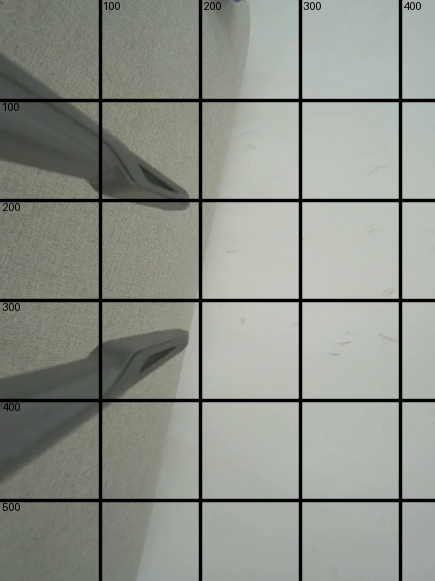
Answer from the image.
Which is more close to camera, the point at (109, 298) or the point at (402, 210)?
The point at (109, 298)
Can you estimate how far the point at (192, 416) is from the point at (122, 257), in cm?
34.2 cm
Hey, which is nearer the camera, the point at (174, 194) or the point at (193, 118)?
The point at (174, 194)
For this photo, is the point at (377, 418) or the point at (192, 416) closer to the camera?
The point at (377, 418)
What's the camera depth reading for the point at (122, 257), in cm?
29.4 cm
